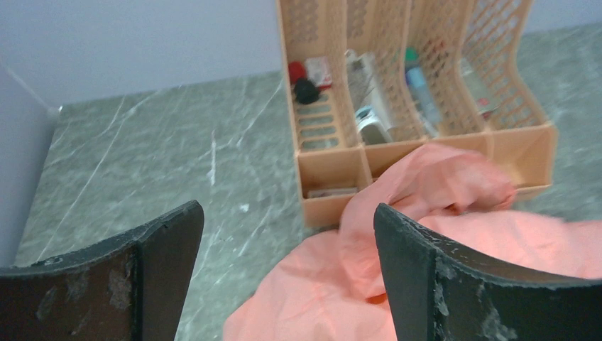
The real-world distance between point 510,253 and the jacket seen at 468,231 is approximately 3.7 centimetres.
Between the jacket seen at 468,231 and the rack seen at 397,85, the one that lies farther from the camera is the rack.
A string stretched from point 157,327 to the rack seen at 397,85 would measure 43.6 centimetres.
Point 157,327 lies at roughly 10.3 centimetres from the camera.
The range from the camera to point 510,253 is 27.1 centimetres.
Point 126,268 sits 8.4 centimetres from the camera.
